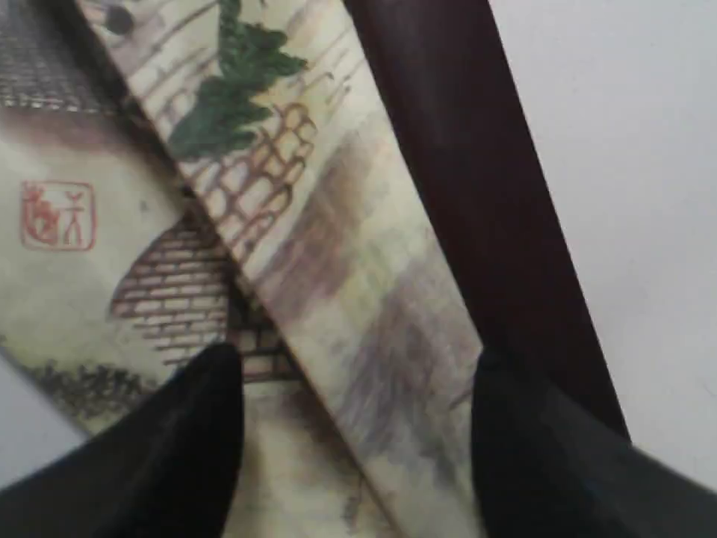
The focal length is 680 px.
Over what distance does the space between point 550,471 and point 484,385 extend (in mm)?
30

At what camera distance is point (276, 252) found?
123 millimetres

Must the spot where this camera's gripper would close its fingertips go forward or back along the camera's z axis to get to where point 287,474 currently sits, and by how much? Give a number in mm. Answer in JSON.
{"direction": "forward", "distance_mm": 28}

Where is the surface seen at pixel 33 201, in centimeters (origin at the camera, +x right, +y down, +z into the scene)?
(-7.0, -1.5, 14.7)

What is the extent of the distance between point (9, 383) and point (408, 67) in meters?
0.108

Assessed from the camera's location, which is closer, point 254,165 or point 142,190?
point 254,165

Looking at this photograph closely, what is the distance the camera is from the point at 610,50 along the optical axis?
15.7 centimetres

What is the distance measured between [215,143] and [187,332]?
0.048m

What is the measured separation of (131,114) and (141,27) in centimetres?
3.3

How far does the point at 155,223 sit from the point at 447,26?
0.247ft

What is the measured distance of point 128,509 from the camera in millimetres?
67

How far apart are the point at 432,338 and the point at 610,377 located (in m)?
0.049

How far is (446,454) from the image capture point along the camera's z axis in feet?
0.440

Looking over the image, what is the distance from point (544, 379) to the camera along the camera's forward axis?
0.104 meters

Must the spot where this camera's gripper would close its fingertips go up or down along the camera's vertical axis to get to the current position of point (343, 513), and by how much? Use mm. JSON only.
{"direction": "down", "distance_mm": 30}

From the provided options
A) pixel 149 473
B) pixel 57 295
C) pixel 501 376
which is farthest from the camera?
pixel 57 295

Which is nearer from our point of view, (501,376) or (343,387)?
(501,376)

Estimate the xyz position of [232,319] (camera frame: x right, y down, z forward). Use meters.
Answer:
(-0.028, 0.011, 0.150)

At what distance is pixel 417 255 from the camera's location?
0.455 ft

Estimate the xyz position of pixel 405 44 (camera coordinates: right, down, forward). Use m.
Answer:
(0.010, -0.047, 0.141)

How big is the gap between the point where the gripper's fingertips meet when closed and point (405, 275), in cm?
2.8

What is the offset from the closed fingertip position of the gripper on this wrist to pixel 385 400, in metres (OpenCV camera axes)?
(0.005, 0.001, 0.007)

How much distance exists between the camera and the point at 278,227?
123 millimetres

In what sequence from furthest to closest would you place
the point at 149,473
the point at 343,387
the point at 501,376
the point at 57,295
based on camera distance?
1. the point at 57,295
2. the point at 343,387
3. the point at 501,376
4. the point at 149,473

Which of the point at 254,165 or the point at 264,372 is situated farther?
the point at 264,372

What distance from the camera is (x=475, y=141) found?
5.69 inches

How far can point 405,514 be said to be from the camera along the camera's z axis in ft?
0.424
